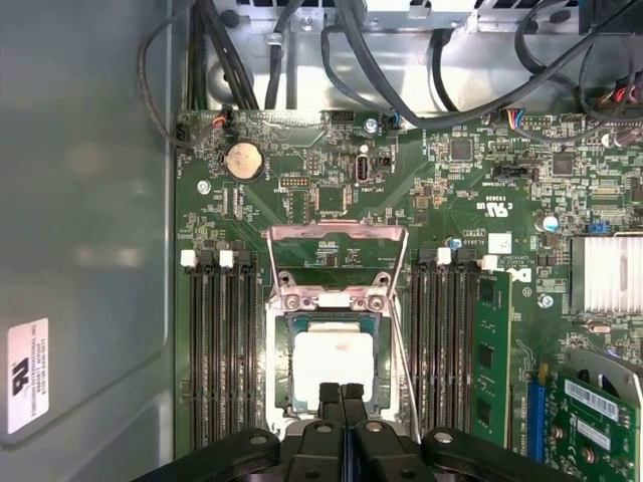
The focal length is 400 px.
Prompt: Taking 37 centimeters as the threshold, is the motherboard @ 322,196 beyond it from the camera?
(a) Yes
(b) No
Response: b

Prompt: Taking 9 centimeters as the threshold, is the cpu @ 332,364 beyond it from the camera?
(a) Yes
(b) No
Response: a

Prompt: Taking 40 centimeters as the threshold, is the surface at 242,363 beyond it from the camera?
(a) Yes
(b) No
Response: b

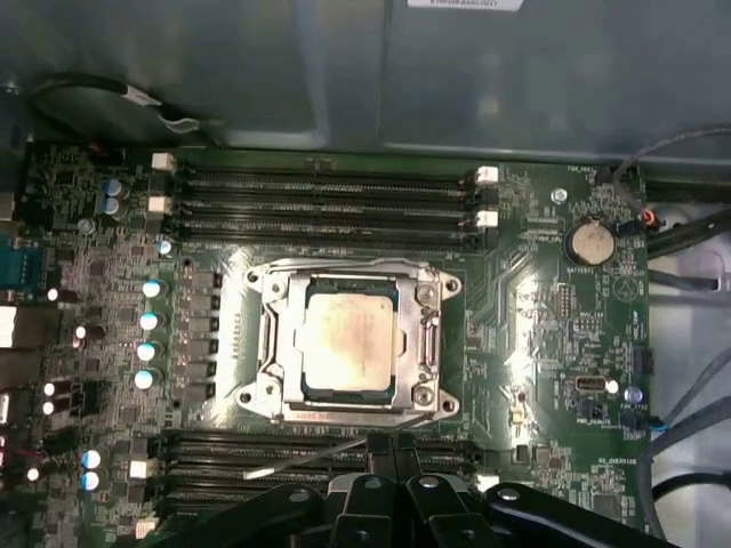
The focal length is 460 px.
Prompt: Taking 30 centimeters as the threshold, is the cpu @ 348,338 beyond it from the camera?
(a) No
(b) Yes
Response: a

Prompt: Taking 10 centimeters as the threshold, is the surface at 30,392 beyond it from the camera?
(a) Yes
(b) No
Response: a

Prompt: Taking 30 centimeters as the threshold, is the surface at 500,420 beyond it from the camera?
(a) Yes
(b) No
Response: b

